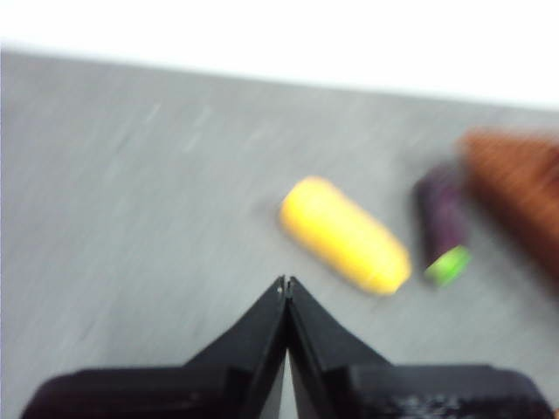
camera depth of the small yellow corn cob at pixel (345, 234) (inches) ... 13.4
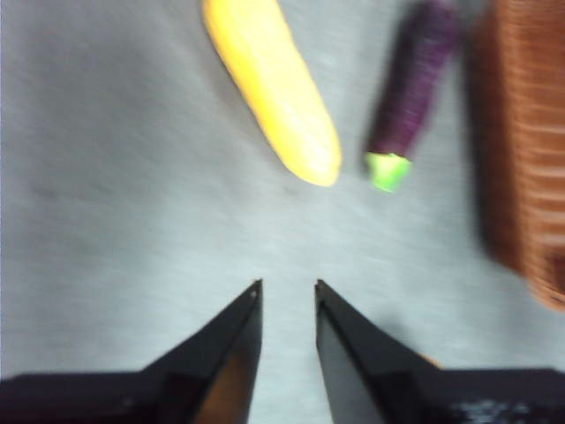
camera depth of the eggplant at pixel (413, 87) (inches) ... 11.9
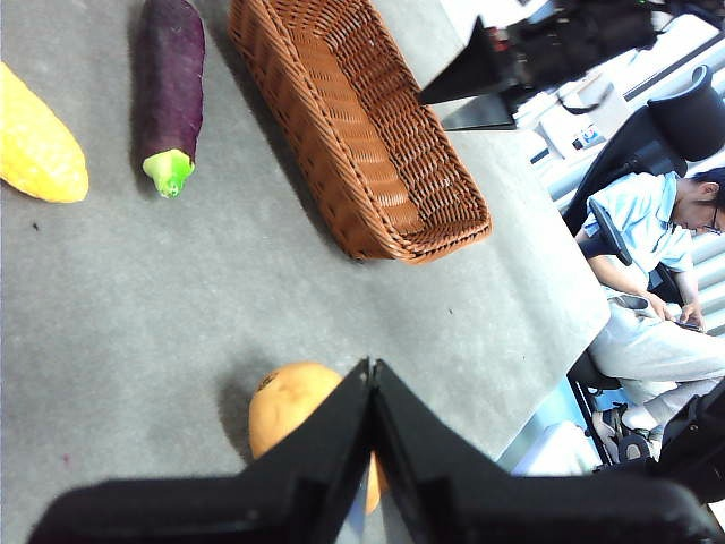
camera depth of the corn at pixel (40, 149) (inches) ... 9.2
